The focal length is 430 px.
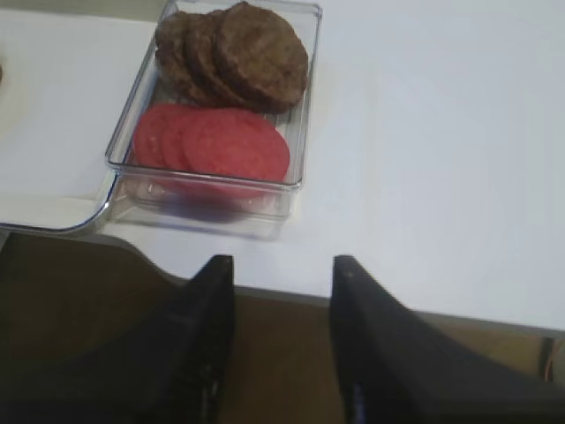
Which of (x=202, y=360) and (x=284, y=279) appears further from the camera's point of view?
(x=284, y=279)

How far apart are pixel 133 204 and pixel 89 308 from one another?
0.84 meters

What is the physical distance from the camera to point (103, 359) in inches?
2.60

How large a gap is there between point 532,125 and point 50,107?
421 mm

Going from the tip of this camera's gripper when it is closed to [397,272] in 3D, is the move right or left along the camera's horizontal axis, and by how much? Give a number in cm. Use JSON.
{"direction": "right", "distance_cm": 8.1}

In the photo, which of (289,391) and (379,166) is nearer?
(379,166)

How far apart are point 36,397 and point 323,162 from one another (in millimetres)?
316

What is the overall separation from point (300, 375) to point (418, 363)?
102.5 cm

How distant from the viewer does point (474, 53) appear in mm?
435

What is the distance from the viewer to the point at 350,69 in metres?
0.41

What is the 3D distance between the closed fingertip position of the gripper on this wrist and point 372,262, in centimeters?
20.3

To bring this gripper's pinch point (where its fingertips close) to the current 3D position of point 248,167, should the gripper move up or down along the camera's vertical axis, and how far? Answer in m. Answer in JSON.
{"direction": "up", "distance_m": 0.056}

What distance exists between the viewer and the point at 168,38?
33.9 centimetres

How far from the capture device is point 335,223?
0.33 metres

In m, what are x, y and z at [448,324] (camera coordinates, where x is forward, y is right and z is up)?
(0.304, 0.114, -0.088)

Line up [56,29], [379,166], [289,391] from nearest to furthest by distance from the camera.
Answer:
1. [379,166]
2. [56,29]
3. [289,391]

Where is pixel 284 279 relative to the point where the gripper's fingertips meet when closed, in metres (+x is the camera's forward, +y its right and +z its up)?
(0.182, 0.000, -0.024)

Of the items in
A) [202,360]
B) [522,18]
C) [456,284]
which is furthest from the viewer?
[522,18]

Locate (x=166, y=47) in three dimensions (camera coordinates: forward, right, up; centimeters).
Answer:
(33.7, -9.2, 11.7)

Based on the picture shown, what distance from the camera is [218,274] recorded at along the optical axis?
102 millimetres

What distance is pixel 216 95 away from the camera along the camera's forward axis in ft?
1.12

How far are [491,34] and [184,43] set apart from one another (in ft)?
1.04

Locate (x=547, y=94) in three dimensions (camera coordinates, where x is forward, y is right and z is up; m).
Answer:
(0.410, 0.248, 0.098)

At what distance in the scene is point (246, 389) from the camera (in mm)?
996

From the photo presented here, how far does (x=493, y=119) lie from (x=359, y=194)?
6.02 inches

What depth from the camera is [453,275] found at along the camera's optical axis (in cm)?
31.0
